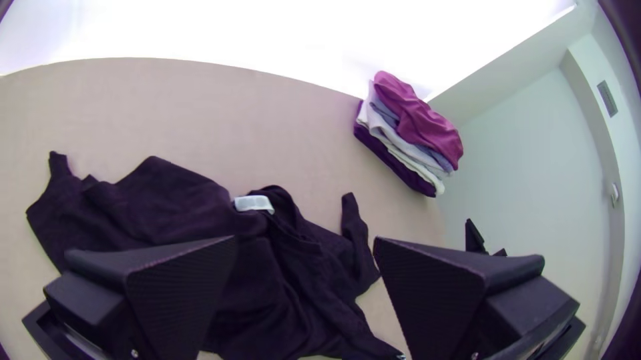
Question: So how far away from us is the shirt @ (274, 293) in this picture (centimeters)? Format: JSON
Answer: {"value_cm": 21}

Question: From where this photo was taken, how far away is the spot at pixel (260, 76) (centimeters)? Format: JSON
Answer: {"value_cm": 43}

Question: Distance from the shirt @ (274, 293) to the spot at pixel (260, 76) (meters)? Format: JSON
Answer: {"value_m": 0.40}

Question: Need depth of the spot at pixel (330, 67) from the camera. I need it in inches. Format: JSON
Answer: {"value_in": 22}

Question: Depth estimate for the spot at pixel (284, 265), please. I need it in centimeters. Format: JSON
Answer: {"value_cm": 27}

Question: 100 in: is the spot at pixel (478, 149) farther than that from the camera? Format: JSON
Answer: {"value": false}

